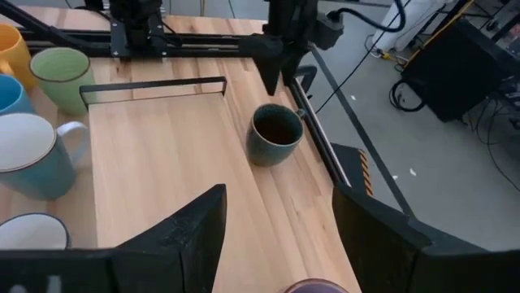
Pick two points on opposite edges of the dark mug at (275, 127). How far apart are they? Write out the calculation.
Real size ≈ 12.3 cm
Opposite edges: (268, 166), (280, 105)
Size in the image = √((280 - 268)² + (166 - 105)²) = 62 px
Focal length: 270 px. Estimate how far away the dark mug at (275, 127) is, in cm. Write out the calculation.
Depth = focal length × real size / size in the image = 270 × 12.3 / 62 = 53.6 cm
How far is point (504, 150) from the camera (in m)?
2.199
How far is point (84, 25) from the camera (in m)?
0.651
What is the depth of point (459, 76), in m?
1.987
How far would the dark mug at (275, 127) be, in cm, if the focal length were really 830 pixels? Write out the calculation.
Depth = focal length × real size / size in the image = 830 × 12.3 / 62 = 164.7 cm
